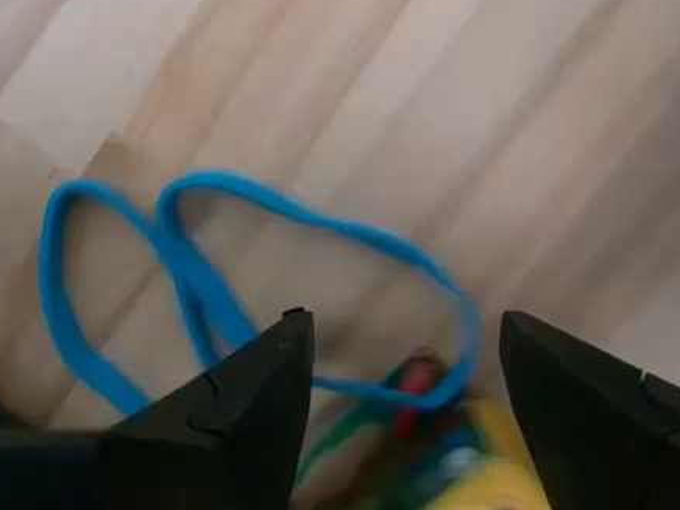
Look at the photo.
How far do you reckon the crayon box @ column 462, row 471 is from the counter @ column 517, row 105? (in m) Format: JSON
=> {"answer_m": 0.075}
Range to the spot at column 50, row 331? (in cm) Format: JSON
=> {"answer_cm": 11.0}
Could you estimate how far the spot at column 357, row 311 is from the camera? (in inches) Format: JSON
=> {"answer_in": 4.4}
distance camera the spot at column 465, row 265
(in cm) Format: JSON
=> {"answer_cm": 11.0}
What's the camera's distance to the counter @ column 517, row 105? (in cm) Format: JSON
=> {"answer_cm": 10.5}
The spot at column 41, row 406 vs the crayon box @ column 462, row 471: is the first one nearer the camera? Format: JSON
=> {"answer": false}
